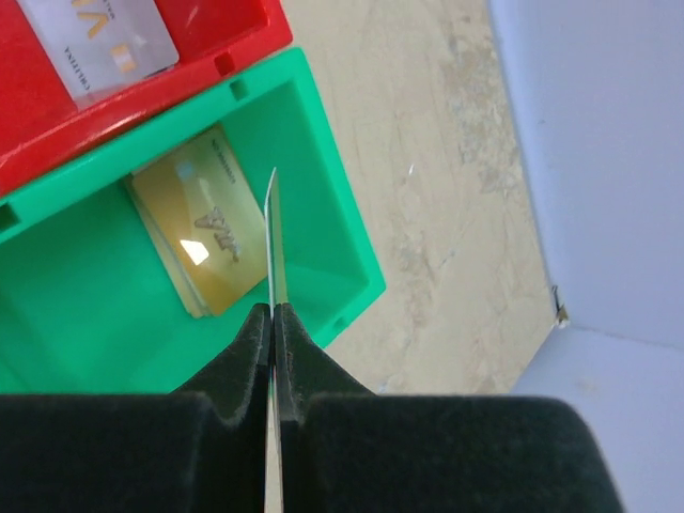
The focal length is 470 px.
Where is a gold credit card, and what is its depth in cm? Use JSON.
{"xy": [190, 189], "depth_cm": 23.2}
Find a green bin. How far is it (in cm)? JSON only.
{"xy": [24, 304], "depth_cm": 20.5}
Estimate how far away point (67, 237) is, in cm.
21.2
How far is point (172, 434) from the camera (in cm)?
3.2
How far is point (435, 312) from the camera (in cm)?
39.0
